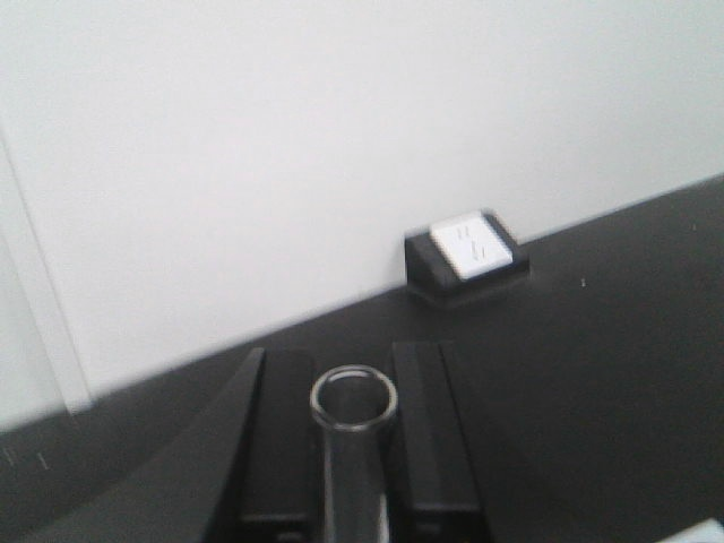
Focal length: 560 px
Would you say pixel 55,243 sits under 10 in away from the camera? No.
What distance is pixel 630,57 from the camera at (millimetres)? Maybe 868 mm.
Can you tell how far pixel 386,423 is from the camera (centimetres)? 9.7 cm.
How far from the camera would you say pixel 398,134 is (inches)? That's 28.2 in.
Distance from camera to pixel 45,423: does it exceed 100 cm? No.
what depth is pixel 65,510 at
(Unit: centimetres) Roughly 47.0 cm from the viewpoint.
